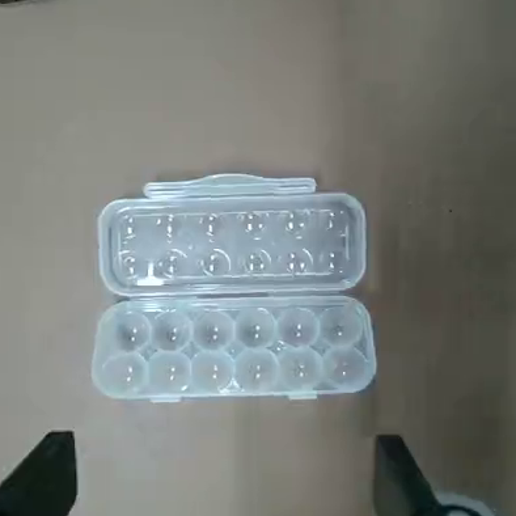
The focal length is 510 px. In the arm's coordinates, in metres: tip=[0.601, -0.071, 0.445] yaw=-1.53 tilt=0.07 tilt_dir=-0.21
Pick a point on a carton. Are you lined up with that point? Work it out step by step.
Carton: pixel (233, 292)
Going straight down, the gripper lands at: (247, 298)
Gap right in the picture: about -0.016 m
Gap up in the picture: about 0.007 m
Picture right, in the arm's axes = (cos(yaw), sin(yaw)) = (cos(-1.53), sin(-1.53)) = (0.041, -0.999)
Picture up, in the arm's axes = (-sin(yaw), cos(yaw)) = (0.999, 0.041)
Move = gap right * picture right + gap up * picture up = -0.016 * (0.041, -0.999) + 0.007 * (0.999, 0.041) = (0.006, 0.016) m
Goal = tip + move = (0.601, -0.071) + (0.006, 0.016) = (0.607, -0.055) m
Distance to move = sqrt(0.006^2 + 0.016^2) = 0.017 m
Lined up (within 0.02 m)? 0.017 < 0.02, so yes
